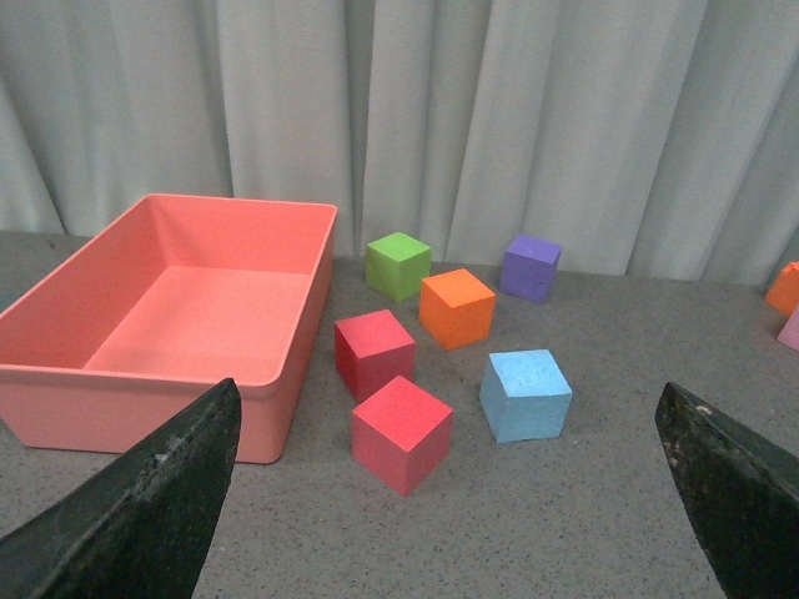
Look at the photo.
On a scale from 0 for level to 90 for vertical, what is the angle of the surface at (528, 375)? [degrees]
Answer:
1
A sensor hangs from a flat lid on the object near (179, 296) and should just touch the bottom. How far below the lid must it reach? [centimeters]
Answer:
10
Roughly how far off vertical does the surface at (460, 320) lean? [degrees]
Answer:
1
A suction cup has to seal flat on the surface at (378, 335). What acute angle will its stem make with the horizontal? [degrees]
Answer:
89
